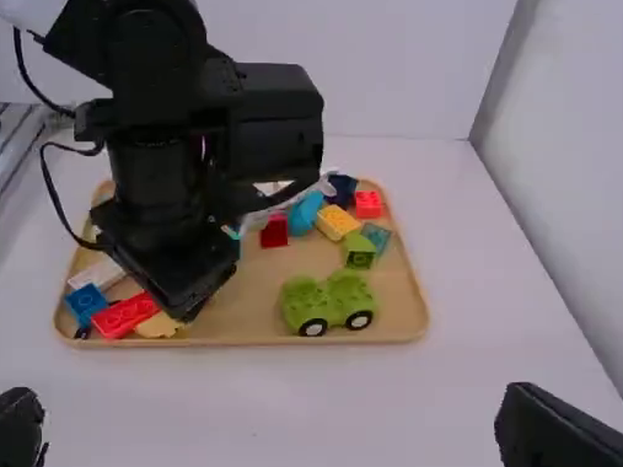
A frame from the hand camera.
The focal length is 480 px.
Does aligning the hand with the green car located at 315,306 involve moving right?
Yes
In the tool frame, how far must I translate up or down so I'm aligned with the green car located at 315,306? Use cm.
down: 20.1
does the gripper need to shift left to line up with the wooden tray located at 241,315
Yes
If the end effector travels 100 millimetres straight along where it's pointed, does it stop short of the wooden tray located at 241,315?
Yes
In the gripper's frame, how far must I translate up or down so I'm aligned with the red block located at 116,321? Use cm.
down: 20.5
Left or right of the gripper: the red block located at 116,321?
left
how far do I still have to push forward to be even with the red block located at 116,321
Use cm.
31.2
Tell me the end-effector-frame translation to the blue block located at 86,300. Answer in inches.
left: 7.1, down: 7.5 and forward: 12.8
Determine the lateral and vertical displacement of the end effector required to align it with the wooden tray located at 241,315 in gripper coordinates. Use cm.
left: 3.1 and down: 21.9
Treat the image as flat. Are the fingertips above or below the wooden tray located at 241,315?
Below
